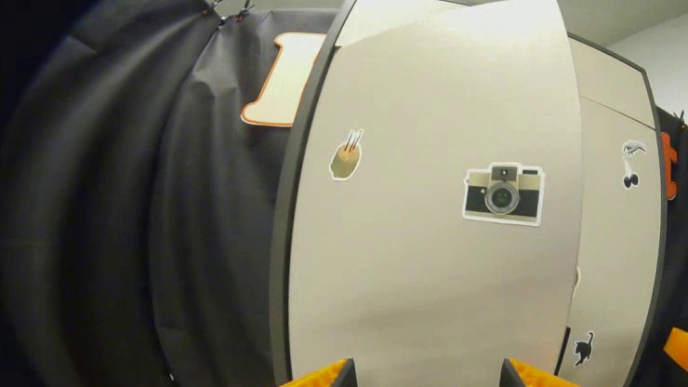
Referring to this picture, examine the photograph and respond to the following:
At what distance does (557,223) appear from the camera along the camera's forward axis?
0.126 metres

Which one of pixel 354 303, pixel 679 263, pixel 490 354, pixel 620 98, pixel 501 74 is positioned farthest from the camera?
pixel 679 263

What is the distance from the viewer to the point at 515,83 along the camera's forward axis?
0.161 m

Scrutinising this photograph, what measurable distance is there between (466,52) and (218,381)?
33.29 inches

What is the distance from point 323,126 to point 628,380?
59.4 cm

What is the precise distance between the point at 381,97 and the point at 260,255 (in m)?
0.480

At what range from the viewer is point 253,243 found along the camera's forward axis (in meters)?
0.611

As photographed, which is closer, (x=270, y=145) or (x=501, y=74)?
(x=501, y=74)

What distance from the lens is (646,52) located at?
103.7 cm

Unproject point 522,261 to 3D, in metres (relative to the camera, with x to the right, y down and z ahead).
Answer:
(0.096, 0.041, 0.135)

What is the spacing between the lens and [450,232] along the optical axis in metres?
0.172

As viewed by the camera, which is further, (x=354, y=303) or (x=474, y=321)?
(x=354, y=303)

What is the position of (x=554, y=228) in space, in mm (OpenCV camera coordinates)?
(110, 18, 127)

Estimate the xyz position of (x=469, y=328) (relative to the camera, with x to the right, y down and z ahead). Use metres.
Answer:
(0.071, 0.092, 0.148)

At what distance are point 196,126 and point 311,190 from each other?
51.4 cm

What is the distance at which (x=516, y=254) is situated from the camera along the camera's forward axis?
0.139 meters

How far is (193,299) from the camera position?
588 millimetres

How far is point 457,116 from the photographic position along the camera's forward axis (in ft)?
0.612

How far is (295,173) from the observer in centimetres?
29.5

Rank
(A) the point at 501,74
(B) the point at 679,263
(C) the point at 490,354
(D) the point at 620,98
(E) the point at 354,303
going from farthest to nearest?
(B) the point at 679,263
(D) the point at 620,98
(E) the point at 354,303
(A) the point at 501,74
(C) the point at 490,354

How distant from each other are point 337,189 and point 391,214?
6.5cm

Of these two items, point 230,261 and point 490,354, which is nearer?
point 490,354

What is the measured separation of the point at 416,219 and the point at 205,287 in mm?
587
